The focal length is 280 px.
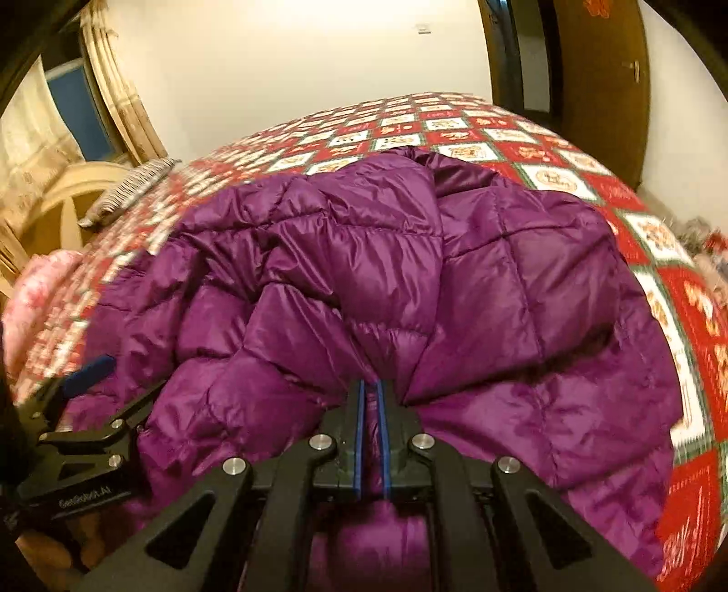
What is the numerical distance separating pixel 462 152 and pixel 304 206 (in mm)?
286

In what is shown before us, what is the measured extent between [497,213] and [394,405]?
11.6 cm

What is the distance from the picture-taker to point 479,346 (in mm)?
116

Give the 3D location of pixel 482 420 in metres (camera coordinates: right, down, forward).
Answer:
(0.047, 0.044, 0.103)

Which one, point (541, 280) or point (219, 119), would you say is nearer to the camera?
point (541, 280)

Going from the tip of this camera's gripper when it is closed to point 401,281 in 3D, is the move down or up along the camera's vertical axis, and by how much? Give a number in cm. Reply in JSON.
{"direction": "up", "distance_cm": 5.1}

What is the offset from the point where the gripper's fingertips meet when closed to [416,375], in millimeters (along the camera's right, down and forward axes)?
(21, -9, -6)

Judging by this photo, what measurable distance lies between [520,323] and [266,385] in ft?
0.38

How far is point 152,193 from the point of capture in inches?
34.80

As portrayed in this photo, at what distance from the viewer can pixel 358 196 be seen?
154 millimetres

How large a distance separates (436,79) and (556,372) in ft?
6.97

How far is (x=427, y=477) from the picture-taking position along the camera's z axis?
67mm

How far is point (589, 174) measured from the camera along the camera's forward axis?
0.25m

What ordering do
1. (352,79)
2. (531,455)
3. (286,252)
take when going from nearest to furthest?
(531,455), (286,252), (352,79)

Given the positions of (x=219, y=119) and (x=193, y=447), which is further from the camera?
(x=219, y=119)

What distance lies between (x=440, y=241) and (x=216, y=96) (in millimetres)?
2241

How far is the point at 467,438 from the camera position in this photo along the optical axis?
0.10 metres

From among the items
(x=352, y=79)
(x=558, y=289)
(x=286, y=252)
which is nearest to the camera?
(x=558, y=289)

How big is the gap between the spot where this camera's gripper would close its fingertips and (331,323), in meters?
0.04

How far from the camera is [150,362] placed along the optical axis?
129 millimetres

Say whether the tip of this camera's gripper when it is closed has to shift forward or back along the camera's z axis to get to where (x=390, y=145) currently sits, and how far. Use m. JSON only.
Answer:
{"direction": "forward", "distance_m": 0.270}

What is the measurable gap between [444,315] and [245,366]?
3.70 inches

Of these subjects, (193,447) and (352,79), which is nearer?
(193,447)

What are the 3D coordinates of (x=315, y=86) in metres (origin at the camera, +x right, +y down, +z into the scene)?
(-0.351, -1.544, 1.421)

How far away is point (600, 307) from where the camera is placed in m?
0.10

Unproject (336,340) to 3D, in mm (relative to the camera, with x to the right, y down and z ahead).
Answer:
(-15, 13, 130)

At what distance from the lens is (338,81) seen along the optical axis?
55.49 inches
